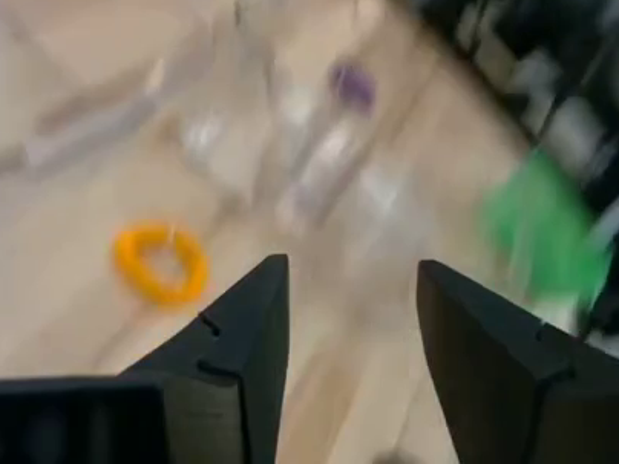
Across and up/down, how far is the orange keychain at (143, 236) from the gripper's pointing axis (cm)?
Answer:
left 9.9cm and down 5.2cm
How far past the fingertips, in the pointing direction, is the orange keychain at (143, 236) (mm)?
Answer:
135mm
